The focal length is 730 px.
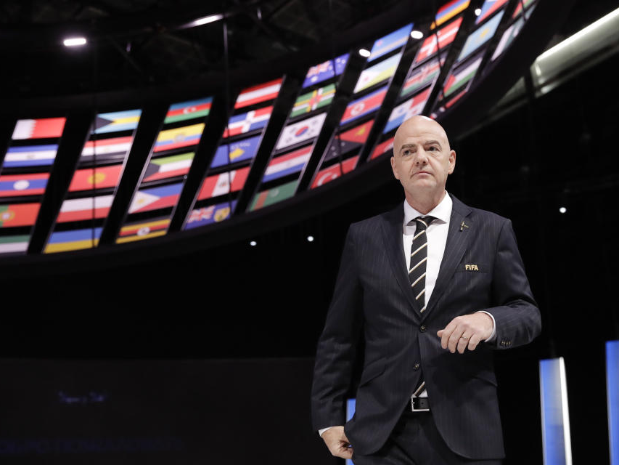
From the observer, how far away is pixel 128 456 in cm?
605

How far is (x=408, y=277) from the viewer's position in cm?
168

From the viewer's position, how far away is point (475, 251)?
168 centimetres

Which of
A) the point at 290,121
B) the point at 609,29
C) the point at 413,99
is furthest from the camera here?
the point at 290,121

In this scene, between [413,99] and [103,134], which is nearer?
[413,99]

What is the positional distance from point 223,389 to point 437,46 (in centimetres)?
362

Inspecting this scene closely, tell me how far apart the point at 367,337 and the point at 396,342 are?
0.13 m

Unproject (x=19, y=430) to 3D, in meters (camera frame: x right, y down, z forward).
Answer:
(-2.37, 1.62, 6.00)

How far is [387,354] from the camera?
1.67m

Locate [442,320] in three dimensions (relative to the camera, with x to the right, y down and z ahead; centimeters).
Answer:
(30, 20, 163)

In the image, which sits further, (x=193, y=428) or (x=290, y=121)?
(x=290, y=121)

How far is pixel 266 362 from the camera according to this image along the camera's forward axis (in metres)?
6.35

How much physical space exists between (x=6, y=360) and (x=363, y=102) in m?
4.04

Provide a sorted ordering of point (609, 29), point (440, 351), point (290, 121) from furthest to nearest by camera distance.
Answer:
point (290, 121) → point (609, 29) → point (440, 351)

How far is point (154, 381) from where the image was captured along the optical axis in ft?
20.7

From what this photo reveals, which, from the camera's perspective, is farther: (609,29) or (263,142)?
(263,142)

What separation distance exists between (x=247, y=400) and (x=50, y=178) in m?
4.11

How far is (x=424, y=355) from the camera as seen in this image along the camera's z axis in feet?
5.24

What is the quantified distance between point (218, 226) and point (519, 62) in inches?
137

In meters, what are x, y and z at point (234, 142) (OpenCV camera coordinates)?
(-0.86, -1.03, 8.39)

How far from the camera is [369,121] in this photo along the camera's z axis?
7.09 m

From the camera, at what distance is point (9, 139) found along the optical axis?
9114mm

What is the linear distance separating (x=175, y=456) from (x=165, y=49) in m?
6.44
